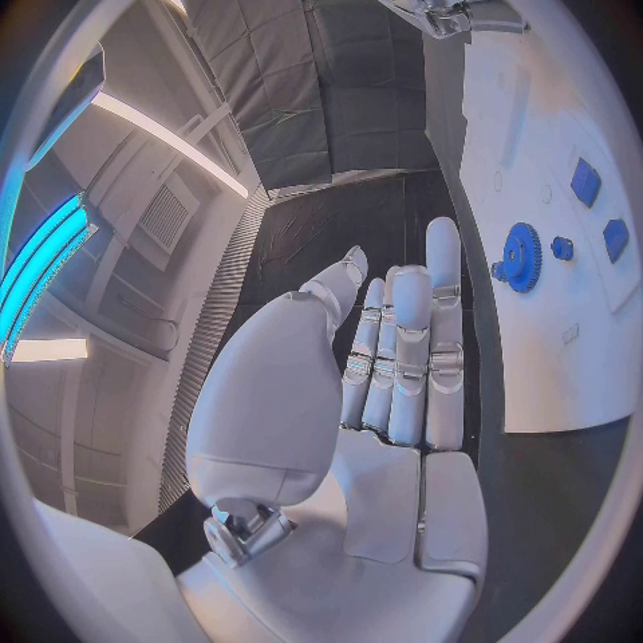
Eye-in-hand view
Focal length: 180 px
<question>If I'm looking through this camera, how far away is pixel (x=307, y=208), in millimetres?</question>
<answer>1183mm.</answer>
<question>Which is closer: pixel (x=438, y=137), pixel (x=403, y=137)?</question>
<answer>Pixel (x=438, y=137).</answer>
<question>How far into the scene is pixel (x=276, y=134), counting from the camera, in millimetres?</question>
<answer>905mm.</answer>
<question>Work out how far pixel (x=227, y=137) is from the camera's viewpoint. (Unit: millimetres)</question>
<answer>1936mm.</answer>
<question>Looking at this photo, what's the depth of pixel (x=231, y=299), in millimetres?</question>
<answer>1239mm.</answer>
<question>depth from camera for pixel (x=182, y=442)
(Unit: millimetres)</question>
<answer>990mm.</answer>
<question>Tell me the distance between pixel (x=438, y=137) and pixel (x=403, y=137). (Unit: millimetres)</question>
<answer>650mm.</answer>
